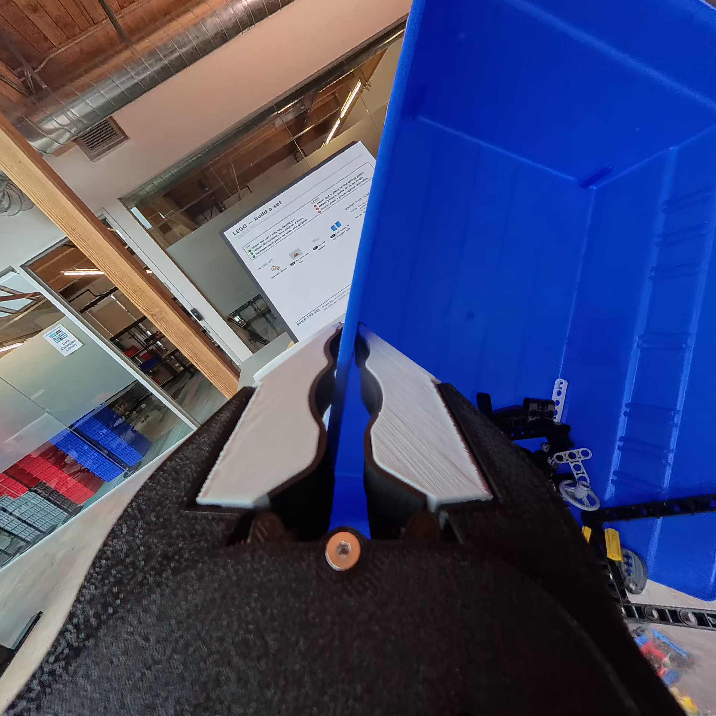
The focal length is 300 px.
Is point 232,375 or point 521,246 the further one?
point 232,375

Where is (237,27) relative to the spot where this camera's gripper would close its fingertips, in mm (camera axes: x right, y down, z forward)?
(-894, -2446, 2080)

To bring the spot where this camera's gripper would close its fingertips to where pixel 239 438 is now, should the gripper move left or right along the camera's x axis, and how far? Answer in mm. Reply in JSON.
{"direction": "left", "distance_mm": 30}

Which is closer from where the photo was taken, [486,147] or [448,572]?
[448,572]

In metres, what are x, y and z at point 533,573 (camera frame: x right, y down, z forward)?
(0.030, 0.037, 0.052)

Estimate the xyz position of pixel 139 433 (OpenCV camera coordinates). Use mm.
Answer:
(-3130, 1086, 4299)

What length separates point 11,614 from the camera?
2.62 metres

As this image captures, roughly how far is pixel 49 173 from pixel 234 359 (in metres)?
2.24

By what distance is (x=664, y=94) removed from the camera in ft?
0.56

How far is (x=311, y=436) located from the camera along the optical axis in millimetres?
78

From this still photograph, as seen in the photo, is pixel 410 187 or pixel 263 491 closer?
pixel 263 491

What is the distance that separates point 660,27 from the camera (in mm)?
148

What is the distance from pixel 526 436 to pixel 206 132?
397.8cm

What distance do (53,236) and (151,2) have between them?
89.44 inches

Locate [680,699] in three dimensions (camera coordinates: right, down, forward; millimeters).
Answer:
(275, 292, 257)

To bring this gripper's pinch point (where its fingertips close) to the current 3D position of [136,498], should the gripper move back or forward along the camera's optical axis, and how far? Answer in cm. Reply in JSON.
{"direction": "back", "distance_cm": 8.8}

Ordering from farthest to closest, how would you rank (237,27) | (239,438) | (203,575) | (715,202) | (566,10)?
(237,27), (715,202), (566,10), (239,438), (203,575)

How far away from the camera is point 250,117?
3156mm

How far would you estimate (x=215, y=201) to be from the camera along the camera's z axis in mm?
3353

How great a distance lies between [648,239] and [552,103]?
0.11 m

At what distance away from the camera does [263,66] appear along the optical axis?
2969 millimetres

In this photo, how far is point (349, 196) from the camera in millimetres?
502

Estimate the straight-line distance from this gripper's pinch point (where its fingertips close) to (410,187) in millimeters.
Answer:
119

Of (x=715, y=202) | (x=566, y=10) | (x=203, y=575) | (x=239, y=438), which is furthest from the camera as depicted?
(x=715, y=202)

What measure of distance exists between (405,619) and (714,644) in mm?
443

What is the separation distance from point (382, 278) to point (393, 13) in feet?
15.33

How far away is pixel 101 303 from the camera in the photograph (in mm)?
3625
